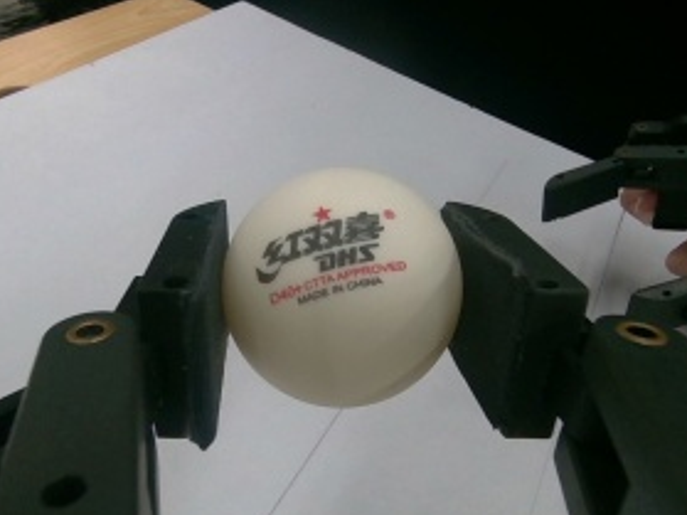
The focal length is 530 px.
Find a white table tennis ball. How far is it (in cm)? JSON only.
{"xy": [341, 262], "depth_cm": 8.9}
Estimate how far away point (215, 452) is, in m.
0.220
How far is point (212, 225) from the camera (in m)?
0.102
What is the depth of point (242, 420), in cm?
23.2
